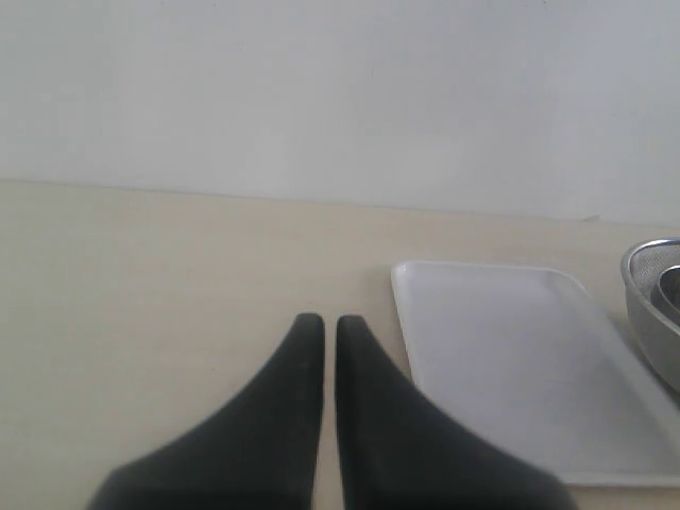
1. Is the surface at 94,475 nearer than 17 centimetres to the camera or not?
No
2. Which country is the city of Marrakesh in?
Marrakesh is in Morocco.
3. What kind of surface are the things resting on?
They are resting on a flat, light tan surface, like a tabletop.
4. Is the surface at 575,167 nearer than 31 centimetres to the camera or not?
No
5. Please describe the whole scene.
Two dark gripper fingers reach in from the bottom of the view over a plain, light tan surface. A shallow white tray sits to the right, and next to it is a silvery mesh bowl with something dark inside, partly cut off by the edge of the photo. A plain pale wall fills the background.
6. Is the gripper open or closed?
The gripper looks almost closed, with only a narrow gap between its two dark fingers.
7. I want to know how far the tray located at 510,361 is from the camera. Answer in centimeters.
44.3
